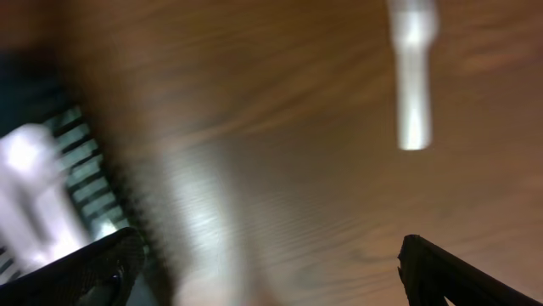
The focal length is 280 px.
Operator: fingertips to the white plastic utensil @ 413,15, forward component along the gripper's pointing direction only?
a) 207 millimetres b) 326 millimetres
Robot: a) 207 millimetres
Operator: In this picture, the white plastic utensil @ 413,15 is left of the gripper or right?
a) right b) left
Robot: a) right
